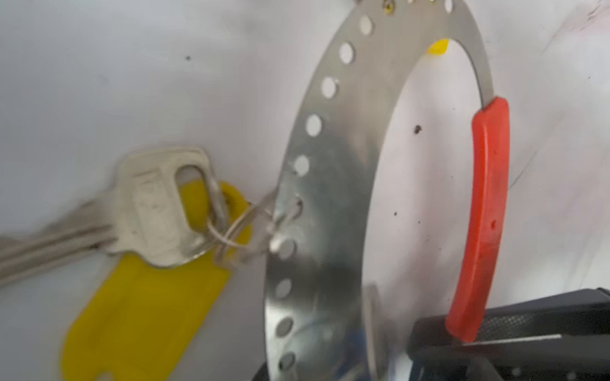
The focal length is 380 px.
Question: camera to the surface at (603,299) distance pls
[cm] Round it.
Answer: 13

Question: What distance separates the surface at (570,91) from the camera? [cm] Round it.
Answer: 24

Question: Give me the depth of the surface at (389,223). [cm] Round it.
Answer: 14

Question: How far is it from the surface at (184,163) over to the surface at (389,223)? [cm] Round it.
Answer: 7

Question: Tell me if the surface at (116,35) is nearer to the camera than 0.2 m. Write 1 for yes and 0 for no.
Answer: 1

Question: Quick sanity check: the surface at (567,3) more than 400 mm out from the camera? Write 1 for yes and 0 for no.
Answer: 0

